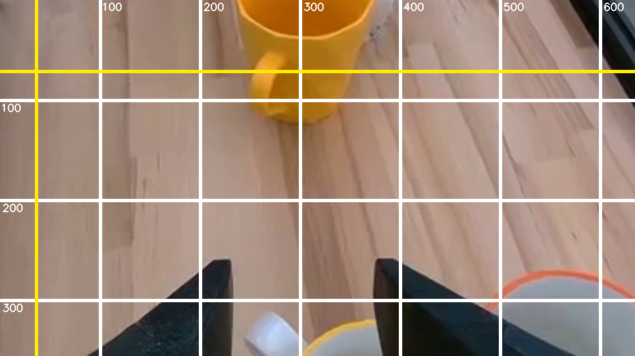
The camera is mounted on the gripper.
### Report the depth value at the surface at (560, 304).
23.9 cm

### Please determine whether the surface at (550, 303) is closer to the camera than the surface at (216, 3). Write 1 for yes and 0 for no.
1

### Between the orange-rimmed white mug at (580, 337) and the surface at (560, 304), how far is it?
1.9 cm

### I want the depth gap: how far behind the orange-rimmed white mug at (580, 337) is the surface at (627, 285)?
11.0 cm

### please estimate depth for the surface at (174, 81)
41.1 cm

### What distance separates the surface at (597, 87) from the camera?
43.5 cm

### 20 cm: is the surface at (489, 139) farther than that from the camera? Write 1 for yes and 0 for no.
1

